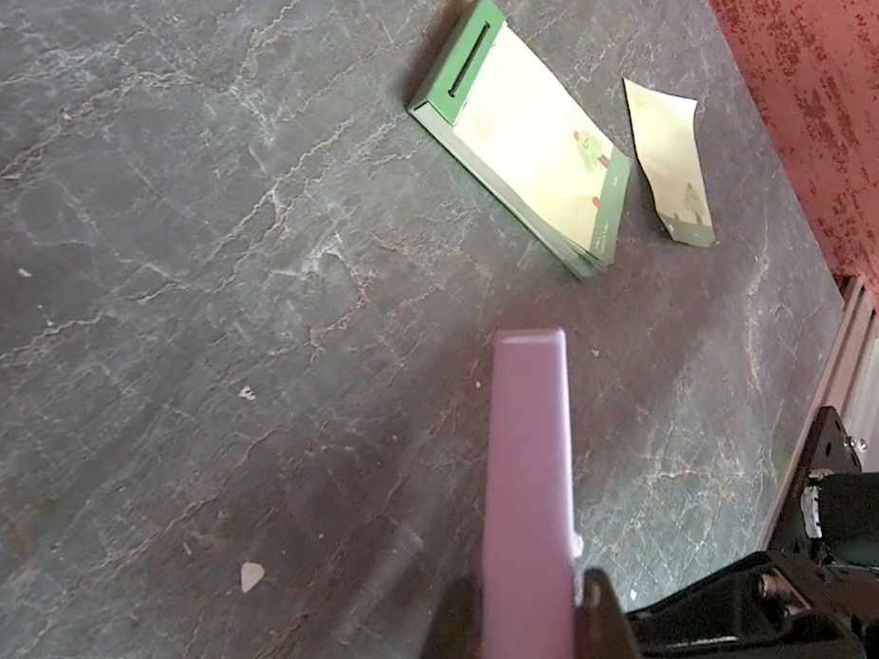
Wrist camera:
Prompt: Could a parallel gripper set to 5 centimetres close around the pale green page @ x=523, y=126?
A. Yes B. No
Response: B

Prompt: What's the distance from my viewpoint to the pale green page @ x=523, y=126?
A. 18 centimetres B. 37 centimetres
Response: B

